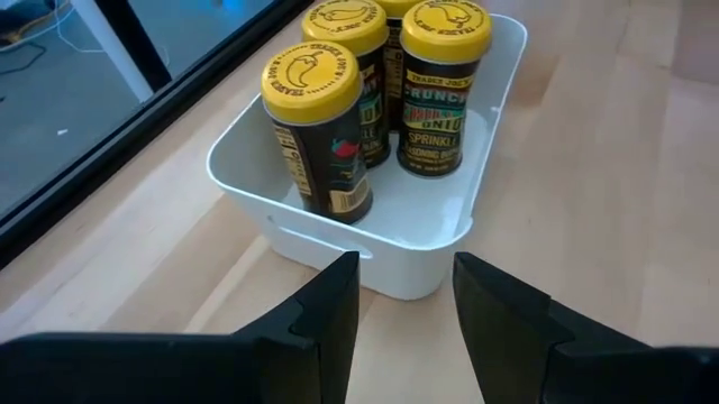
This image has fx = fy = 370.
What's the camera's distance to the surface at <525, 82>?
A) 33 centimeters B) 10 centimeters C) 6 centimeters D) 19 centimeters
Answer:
A
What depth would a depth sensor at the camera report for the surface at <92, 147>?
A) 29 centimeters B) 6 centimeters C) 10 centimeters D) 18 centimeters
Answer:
A
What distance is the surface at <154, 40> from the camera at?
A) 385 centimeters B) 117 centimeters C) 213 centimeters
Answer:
C
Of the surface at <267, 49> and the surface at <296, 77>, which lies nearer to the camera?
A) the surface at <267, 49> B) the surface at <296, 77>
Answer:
B
